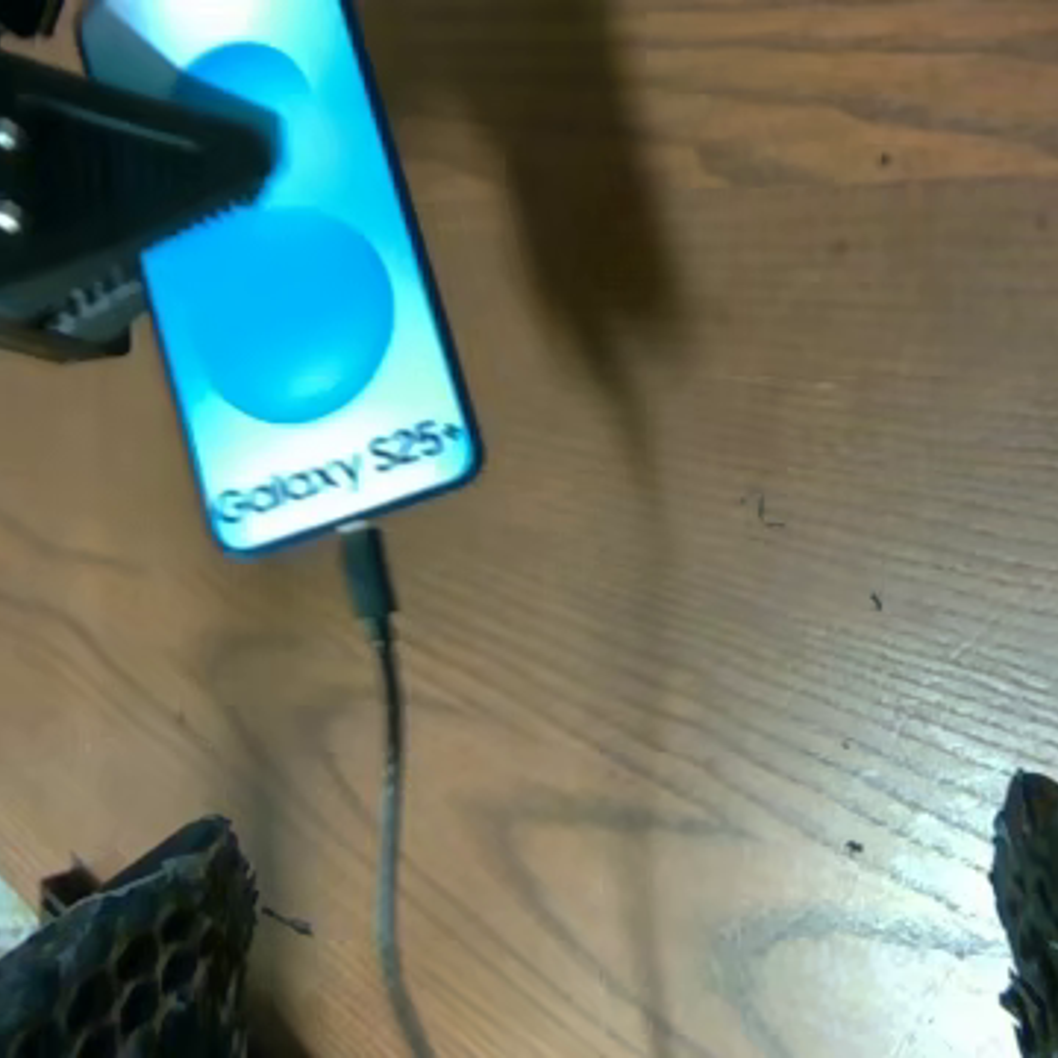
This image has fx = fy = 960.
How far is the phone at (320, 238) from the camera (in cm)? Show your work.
True size ≈ 7.4 cm
Opposite edges: (147, 285), (414, 213)
Size in pixels = √((414 − 147)² + (285 − 213)²) = 277 px
Distance = focal length × true size / size in pixels = 960 × 7.4 / 277 = 25.6 cm
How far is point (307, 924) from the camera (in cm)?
41.7
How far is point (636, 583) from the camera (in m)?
0.29
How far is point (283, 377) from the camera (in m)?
0.25
